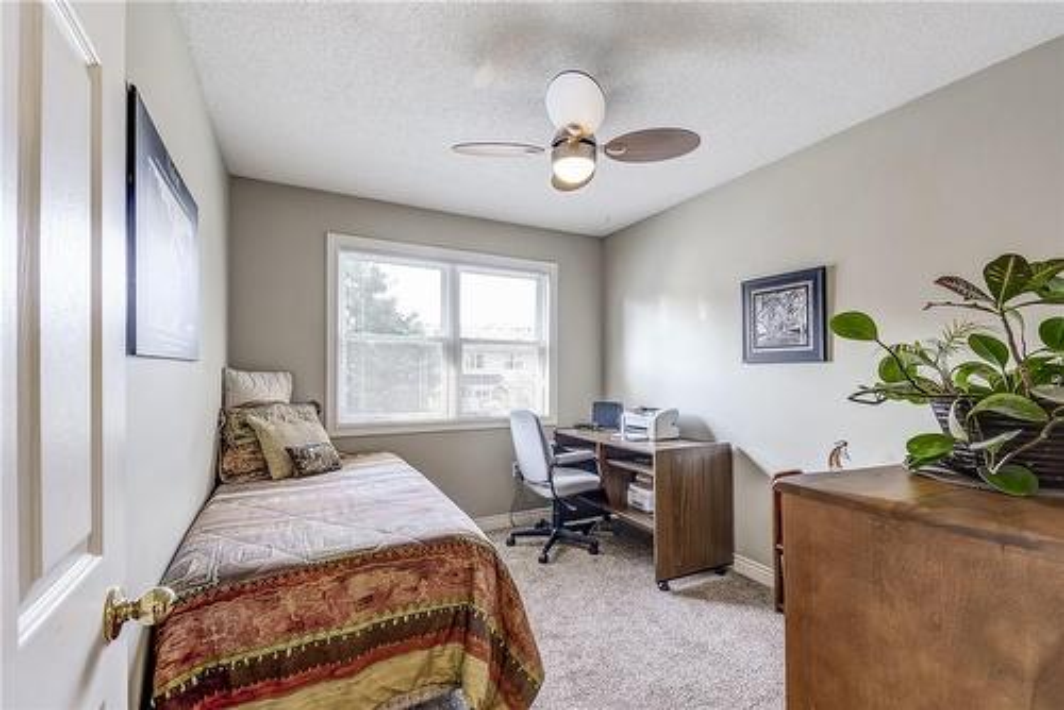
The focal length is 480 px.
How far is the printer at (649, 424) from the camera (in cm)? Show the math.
Endpoints: (620, 423), (679, 425)
True size ≈ 39.3 cm
Size in the image = √((679 - 620)² + (425 - 423)²) = 59 px
Depth = focal length · true size / size in the image = 480 · 39.3 / 59 = 319.7 cm
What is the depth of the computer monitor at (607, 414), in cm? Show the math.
Endpoints: (591, 412), (623, 412)
True size ≈ 24.9 cm
Size in the image = 623 - 591 = 32 px
Depth = focal length · true size / size in the image = 480 · 24.9 / 32 = 373.5 cm
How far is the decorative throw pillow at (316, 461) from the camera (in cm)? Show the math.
Endpoints: (291, 463), (340, 456)
True size ≈ 26.9 cm
Size in the image = √((340 - 291)² + (463 - 456)²) = 49 px
Depth = focal length · true size / size in the image = 480 · 26.9 / 49 = 263.5 cm
